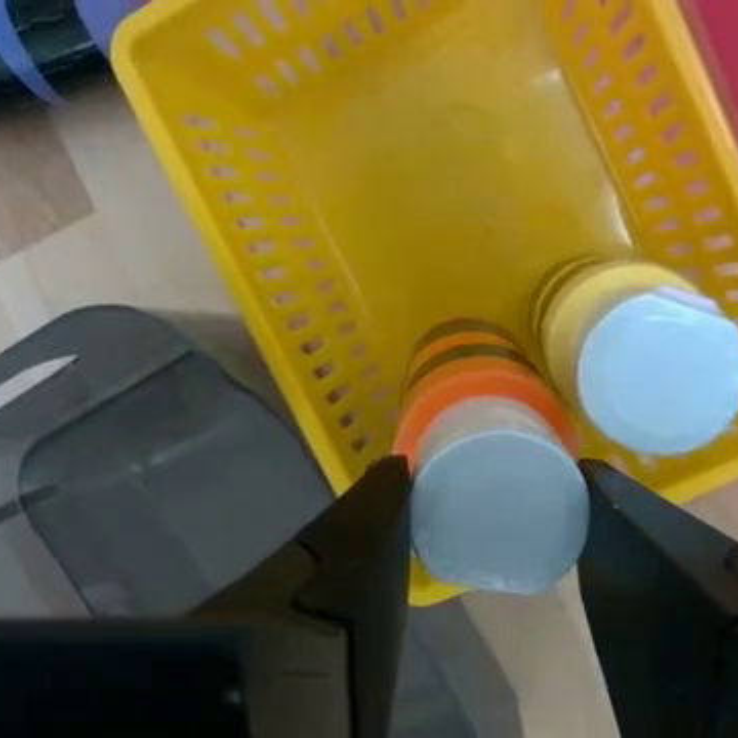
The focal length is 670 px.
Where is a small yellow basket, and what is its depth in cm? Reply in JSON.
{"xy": [388, 167], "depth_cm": 20.1}
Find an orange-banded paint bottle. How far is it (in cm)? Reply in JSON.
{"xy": [480, 456], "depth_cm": 9.5}
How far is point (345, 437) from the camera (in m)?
0.168
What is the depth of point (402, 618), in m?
0.092
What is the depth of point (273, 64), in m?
0.180
